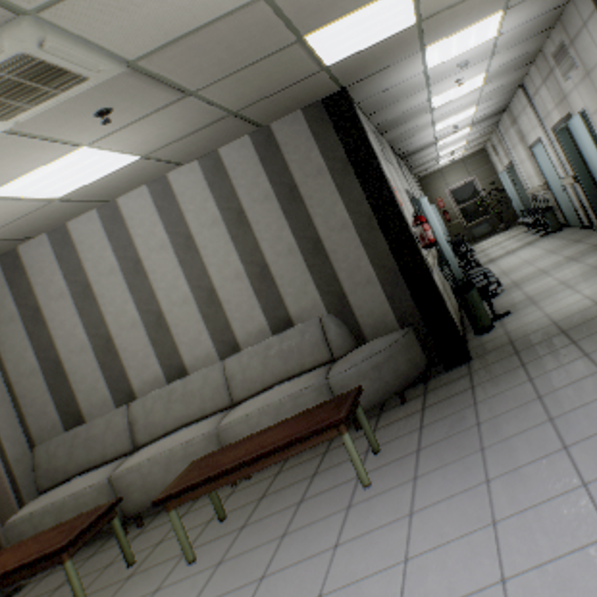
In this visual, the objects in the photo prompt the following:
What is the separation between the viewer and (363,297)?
688 cm

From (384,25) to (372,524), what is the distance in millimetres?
3913

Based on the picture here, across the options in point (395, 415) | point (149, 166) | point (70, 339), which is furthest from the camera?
point (70, 339)

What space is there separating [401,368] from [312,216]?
1.91 meters

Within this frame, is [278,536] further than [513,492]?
Yes

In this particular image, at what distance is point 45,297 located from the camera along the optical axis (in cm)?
778

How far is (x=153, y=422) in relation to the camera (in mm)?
7412

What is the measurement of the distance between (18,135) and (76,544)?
10.1 feet

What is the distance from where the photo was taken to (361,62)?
19.4 feet

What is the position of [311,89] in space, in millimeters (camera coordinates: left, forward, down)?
(-134, 6152, -2183)

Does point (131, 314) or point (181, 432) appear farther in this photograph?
point (131, 314)

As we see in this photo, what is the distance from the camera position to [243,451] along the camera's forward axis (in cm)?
519

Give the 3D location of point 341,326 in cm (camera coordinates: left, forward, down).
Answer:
(-51, 692, 25)

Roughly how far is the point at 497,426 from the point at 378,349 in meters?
1.95

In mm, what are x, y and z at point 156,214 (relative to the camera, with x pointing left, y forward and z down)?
(1590, 7327, -1024)

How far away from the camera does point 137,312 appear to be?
753 centimetres

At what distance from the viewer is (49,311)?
25.5ft

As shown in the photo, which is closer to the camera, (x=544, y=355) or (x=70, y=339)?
(x=544, y=355)

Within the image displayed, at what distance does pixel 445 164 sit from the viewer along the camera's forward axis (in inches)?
910

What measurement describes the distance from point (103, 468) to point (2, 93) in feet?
15.1

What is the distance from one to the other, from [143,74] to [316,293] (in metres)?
3.39

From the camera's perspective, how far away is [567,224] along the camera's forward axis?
14.0m

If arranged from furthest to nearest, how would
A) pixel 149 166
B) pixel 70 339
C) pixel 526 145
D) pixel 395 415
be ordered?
pixel 526 145, pixel 70 339, pixel 149 166, pixel 395 415
